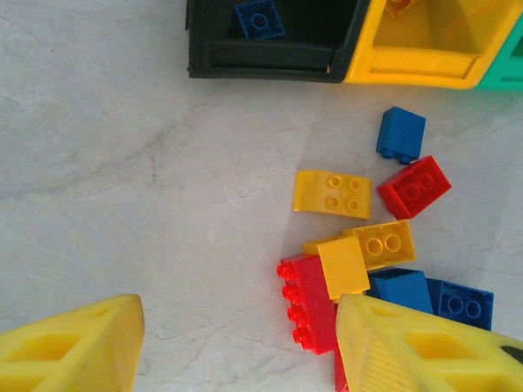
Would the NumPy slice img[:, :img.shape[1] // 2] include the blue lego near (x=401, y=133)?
no

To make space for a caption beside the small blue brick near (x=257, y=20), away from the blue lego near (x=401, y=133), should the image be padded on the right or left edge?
left

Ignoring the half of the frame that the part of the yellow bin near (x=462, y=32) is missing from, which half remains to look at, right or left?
right

